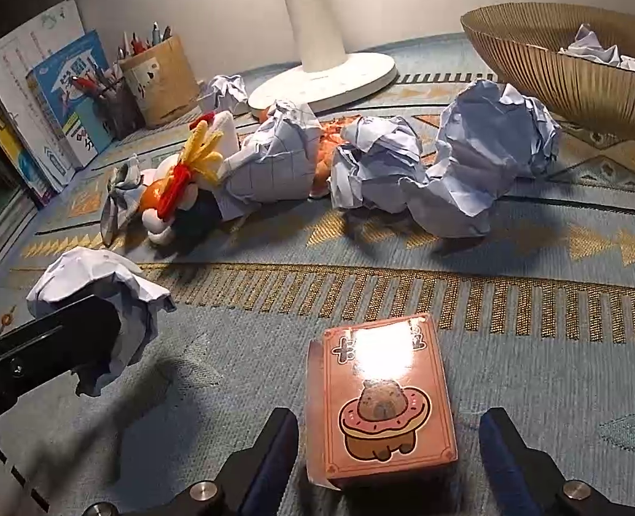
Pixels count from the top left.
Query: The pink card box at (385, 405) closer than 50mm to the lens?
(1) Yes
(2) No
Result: 2
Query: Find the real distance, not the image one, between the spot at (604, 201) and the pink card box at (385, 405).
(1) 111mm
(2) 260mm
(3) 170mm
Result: 3
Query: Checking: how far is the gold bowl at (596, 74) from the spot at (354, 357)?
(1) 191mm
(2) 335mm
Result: 1
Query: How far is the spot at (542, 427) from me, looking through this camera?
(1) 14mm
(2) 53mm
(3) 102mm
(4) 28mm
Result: 3
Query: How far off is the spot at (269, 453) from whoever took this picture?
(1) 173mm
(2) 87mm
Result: 2
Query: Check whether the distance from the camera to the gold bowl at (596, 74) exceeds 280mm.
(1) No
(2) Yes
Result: 1
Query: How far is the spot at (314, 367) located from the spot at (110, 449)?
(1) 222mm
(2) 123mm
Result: 2
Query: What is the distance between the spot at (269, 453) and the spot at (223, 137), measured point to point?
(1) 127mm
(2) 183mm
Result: 2
